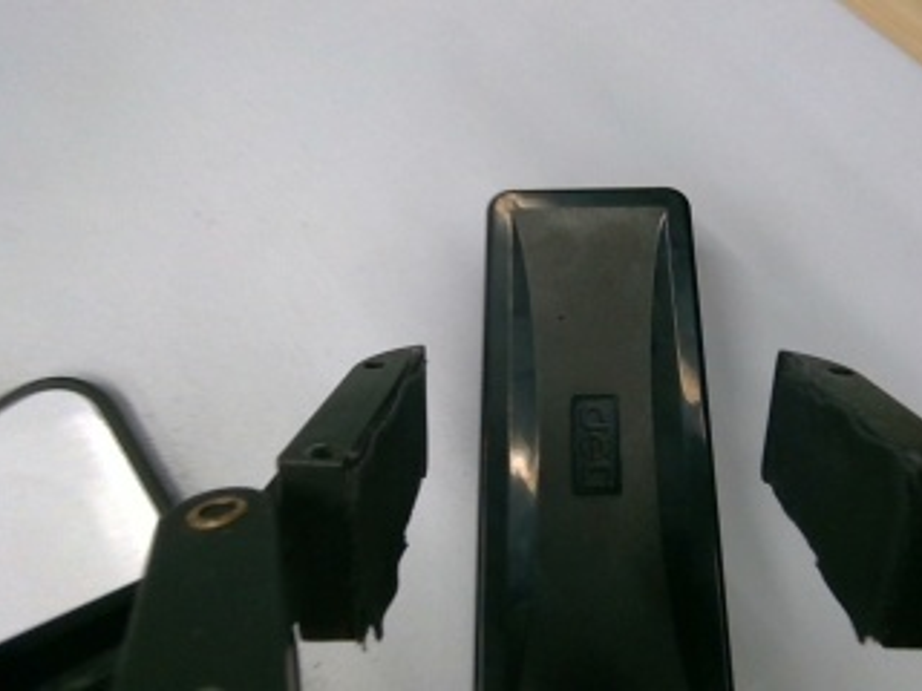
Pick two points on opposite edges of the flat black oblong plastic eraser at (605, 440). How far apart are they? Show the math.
Physical size ≈ 4.5 cm
Endpoints: (485, 440), (707, 440)
Apparent size = 707 - 485 = 222 px
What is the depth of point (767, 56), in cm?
19.4
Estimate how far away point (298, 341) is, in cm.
17.0
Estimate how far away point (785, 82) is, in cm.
19.1
